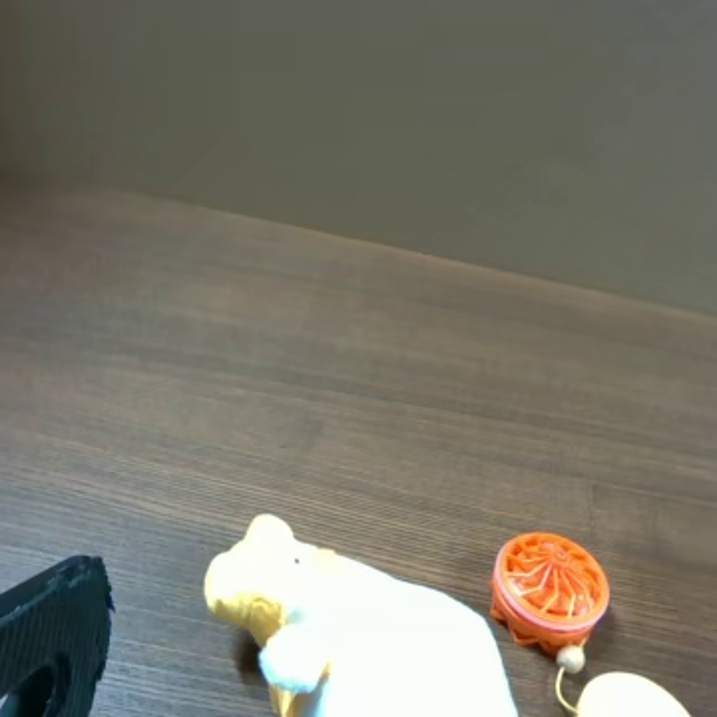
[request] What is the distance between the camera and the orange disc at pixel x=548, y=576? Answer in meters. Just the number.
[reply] 0.289
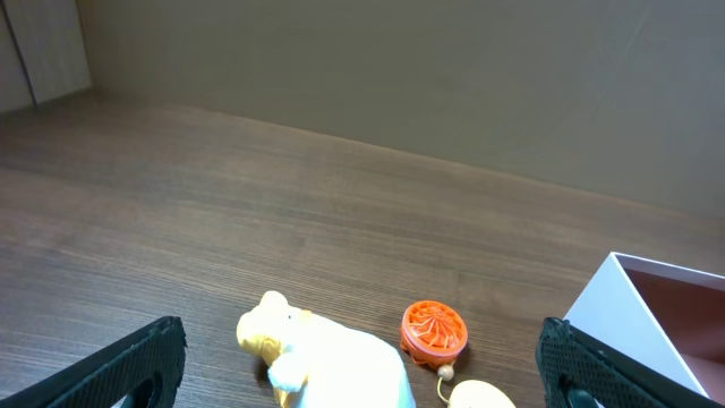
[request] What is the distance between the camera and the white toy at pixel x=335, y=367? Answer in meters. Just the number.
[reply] 0.196
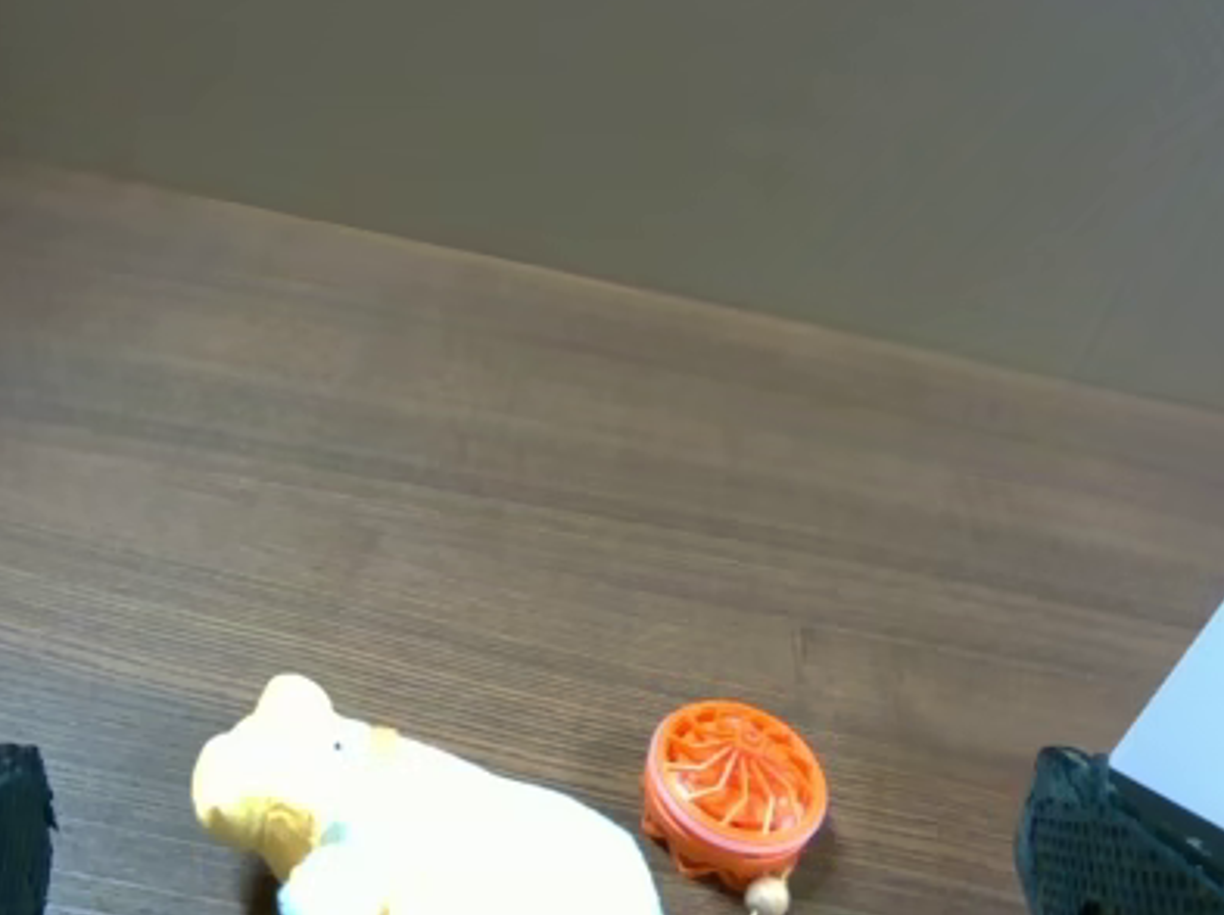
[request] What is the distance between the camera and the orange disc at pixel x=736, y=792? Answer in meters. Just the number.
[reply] 0.283
